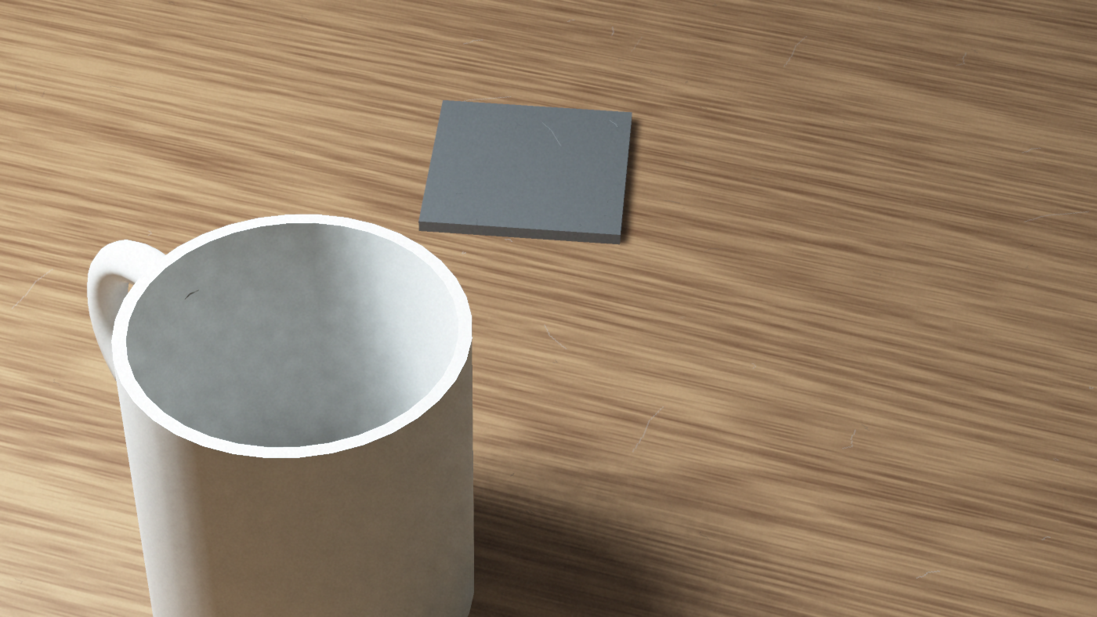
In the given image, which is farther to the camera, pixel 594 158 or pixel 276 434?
pixel 594 158

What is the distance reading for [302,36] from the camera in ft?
2.37

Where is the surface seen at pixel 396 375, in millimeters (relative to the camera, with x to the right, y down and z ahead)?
(-37, 16, 548)

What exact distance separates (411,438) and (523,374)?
0.13m

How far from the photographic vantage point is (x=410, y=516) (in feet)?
1.62

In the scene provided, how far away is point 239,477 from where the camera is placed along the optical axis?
472mm

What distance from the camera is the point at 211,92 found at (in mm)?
699

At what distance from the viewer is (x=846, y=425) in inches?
23.45

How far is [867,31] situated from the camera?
0.73 m

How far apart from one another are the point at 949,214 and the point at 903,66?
2.86 inches

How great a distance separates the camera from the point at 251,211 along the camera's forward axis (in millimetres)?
657

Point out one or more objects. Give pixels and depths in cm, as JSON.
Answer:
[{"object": "tile", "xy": [527, 172], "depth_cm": 66.6}]

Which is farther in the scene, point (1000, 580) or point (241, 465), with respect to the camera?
point (1000, 580)

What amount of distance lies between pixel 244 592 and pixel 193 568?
0.51 inches

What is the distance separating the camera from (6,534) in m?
0.56

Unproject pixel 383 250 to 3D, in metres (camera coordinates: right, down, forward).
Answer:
(-0.038, -0.013, 0.522)

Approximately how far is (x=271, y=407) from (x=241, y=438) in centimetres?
1.1

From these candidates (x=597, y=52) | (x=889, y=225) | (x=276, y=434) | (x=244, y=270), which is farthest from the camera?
(x=597, y=52)
